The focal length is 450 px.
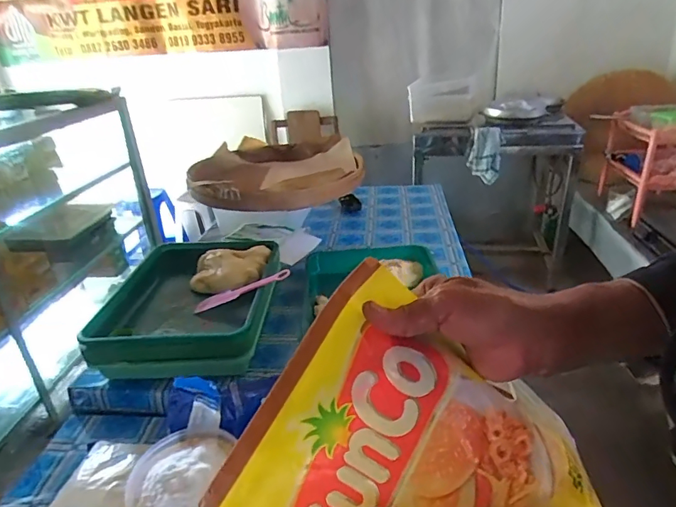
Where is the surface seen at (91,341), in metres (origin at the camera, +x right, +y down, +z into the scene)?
(-0.369, 0.132, 0.678)

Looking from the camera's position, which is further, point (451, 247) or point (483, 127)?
point (483, 127)

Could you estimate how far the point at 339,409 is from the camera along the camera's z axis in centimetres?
29.3

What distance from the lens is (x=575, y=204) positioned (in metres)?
1.95

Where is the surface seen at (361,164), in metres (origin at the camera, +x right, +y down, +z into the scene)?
(0.061, -0.231, 1.182)

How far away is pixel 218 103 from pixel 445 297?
8.698ft

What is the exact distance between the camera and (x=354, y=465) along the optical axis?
11.58 inches

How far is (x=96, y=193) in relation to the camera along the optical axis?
1.64 meters

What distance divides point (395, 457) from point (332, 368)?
0.07m

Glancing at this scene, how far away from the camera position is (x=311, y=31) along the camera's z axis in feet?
7.52

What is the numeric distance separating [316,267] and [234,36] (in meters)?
2.10

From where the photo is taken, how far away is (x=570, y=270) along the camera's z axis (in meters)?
2.02

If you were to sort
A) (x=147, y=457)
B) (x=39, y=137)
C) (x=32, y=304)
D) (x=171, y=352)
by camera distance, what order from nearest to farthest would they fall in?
(x=147, y=457), (x=171, y=352), (x=32, y=304), (x=39, y=137)

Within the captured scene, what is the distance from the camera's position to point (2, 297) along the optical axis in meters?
1.11

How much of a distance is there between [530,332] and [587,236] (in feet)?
6.44

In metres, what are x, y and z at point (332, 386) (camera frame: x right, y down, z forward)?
(-0.003, 0.088, 0.299)

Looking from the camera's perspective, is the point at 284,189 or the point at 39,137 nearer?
the point at 284,189

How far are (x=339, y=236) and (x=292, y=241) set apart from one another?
0.15 meters

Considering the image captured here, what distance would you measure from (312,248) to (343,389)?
815mm

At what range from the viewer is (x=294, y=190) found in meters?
1.04

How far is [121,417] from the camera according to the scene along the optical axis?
2.338ft

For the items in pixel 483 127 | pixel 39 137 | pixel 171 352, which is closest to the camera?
pixel 171 352

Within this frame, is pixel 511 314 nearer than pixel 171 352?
Yes
